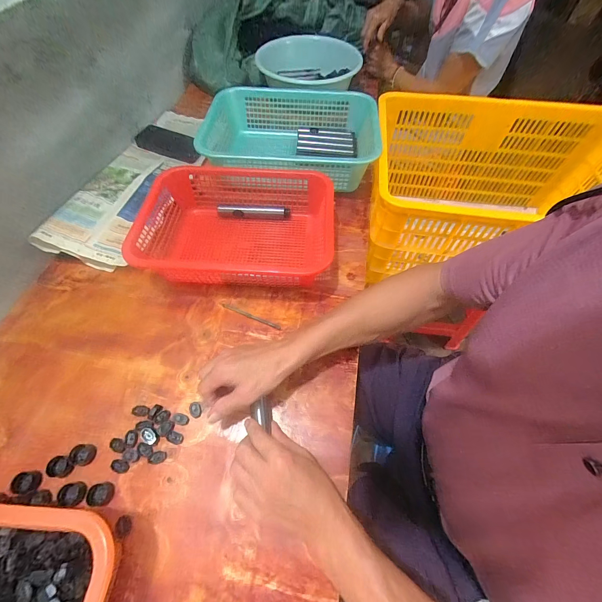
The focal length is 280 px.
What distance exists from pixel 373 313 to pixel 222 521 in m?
0.322

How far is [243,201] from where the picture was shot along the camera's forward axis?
1.969ft

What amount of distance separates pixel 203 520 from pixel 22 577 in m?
0.185

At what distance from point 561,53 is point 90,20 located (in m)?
1.559

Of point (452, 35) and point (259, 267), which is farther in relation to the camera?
point (452, 35)

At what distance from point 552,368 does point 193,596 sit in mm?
425

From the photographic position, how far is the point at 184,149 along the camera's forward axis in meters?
0.703

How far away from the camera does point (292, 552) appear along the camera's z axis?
329 millimetres

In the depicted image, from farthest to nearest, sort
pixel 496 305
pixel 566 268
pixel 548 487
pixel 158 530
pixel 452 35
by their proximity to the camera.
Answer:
pixel 452 35
pixel 158 530
pixel 496 305
pixel 566 268
pixel 548 487

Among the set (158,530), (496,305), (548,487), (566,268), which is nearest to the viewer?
(548,487)

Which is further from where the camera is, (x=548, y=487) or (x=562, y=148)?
(x=562, y=148)

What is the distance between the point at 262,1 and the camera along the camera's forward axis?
90.1 centimetres

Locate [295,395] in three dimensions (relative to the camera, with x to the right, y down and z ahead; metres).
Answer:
(-0.009, 0.142, 0.424)

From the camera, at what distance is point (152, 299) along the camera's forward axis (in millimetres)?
506

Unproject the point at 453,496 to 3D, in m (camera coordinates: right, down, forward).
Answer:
(0.174, 0.223, 0.322)

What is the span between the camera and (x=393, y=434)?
1.665 feet

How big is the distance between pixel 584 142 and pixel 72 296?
4.017 ft

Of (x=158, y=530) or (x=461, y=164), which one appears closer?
(x=158, y=530)

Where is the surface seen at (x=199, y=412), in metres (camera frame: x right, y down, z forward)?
(-0.146, 0.160, 0.405)

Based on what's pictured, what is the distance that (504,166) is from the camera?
81.7 centimetres

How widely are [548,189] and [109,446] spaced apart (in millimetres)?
1207

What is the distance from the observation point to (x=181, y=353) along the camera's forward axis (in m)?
0.456

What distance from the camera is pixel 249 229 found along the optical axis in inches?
23.28
